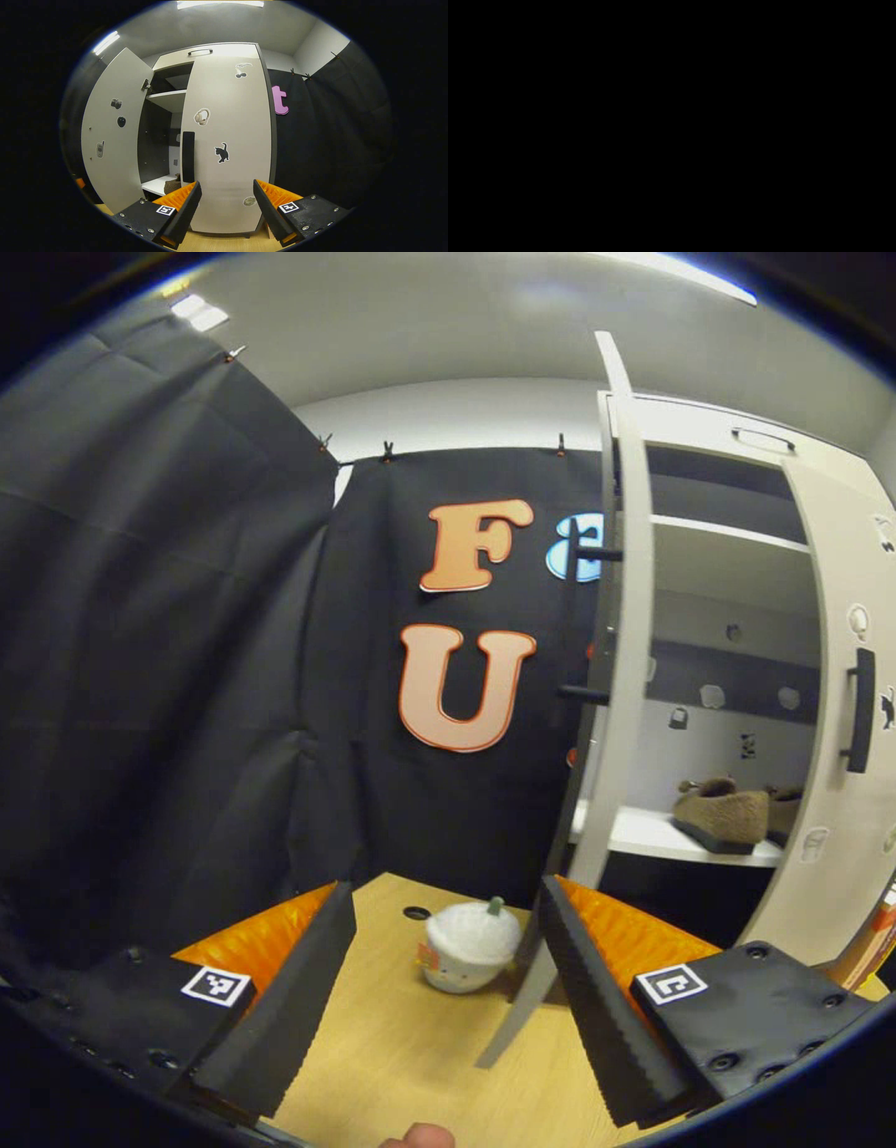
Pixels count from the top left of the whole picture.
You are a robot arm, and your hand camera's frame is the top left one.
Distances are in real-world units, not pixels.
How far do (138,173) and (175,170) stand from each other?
0.286 meters

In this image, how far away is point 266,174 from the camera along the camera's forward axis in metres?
0.269

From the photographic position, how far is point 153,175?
1.470 feet

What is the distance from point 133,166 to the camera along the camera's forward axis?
1.025ft

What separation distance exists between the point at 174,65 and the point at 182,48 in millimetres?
170

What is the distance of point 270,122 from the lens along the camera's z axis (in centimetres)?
29.7

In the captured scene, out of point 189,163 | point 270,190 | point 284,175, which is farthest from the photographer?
point 284,175

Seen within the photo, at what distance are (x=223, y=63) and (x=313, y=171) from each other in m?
1.002

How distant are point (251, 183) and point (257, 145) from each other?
0.404ft

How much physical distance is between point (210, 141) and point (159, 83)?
0.467 m

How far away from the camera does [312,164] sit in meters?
0.624

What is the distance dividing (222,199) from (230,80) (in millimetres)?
416

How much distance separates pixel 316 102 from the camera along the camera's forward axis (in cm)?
70.5

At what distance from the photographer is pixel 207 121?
12.13 inches

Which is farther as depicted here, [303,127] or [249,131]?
[303,127]

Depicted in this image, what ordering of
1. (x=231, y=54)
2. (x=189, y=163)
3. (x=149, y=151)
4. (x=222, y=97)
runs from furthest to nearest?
1. (x=149, y=151)
2. (x=231, y=54)
3. (x=222, y=97)
4. (x=189, y=163)

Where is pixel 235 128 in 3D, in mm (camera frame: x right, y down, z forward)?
(31, -2, 299)

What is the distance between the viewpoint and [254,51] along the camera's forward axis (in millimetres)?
373

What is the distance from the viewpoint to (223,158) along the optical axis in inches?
11.26

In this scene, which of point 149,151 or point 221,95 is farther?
point 149,151

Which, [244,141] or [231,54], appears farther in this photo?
[231,54]

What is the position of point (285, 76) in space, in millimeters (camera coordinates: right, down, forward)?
(593, -575, 856)

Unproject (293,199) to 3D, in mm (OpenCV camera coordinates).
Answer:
(71, 82, 75)
